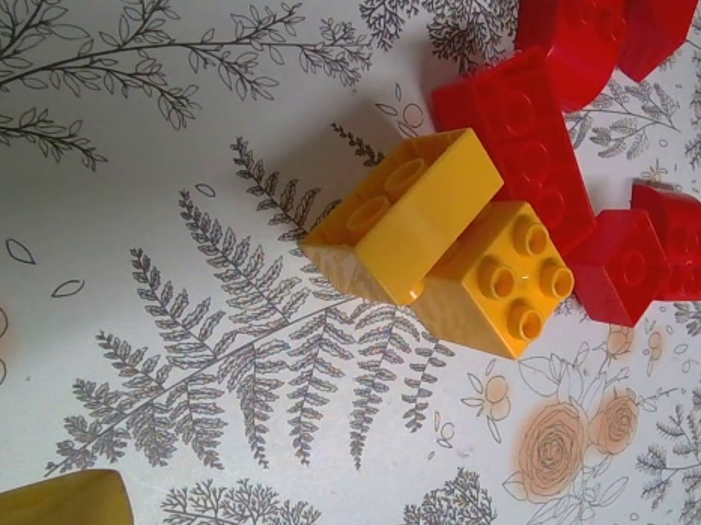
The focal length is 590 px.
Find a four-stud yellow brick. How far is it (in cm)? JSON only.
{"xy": [391, 230], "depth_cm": 14.3}
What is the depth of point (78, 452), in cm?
13.6
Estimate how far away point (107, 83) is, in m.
0.13
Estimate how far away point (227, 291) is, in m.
0.15
